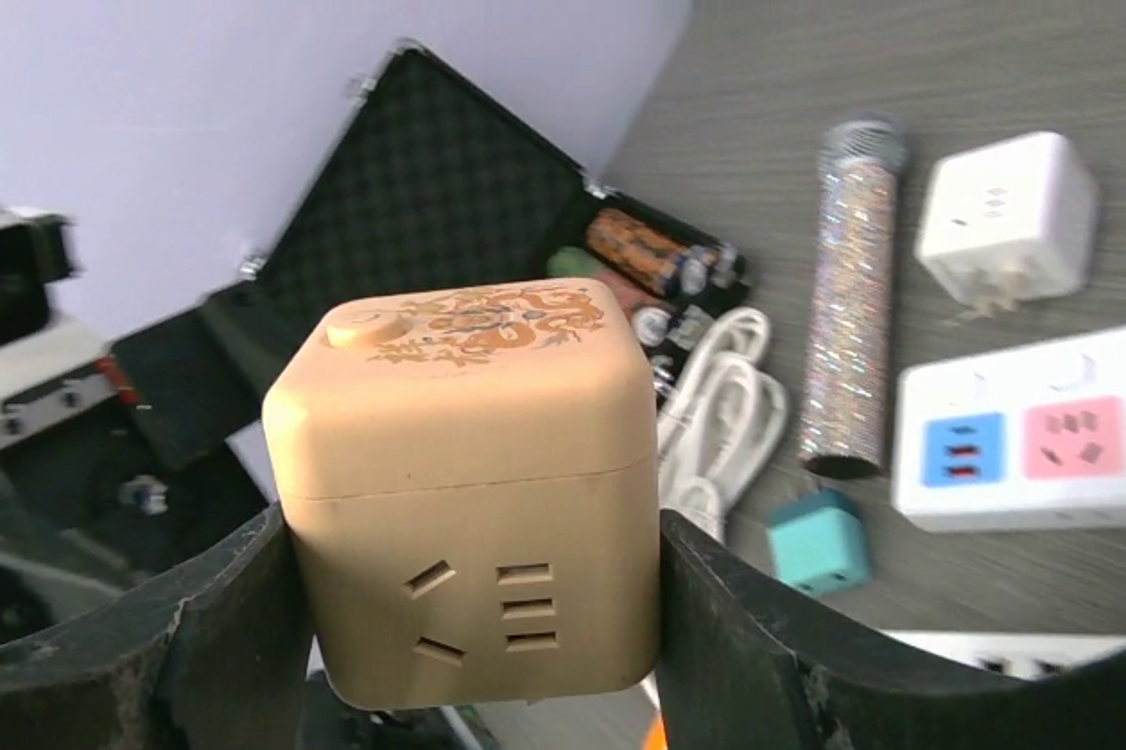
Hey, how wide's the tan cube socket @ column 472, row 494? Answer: The real width of the tan cube socket @ column 472, row 494 is roughly 5.4 cm.
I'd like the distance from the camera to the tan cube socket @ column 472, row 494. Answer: From where the picture was taken, the tan cube socket @ column 472, row 494 is about 10.9 cm away.
